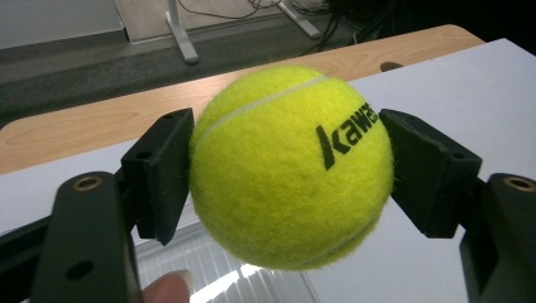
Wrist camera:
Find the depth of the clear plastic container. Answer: The distance between the lens and the clear plastic container is 8.7 inches.
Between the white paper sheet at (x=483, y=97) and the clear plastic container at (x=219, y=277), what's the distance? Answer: Taking depth into account, the white paper sheet at (x=483, y=97) and the clear plastic container at (x=219, y=277) are 17.2 inches apart.
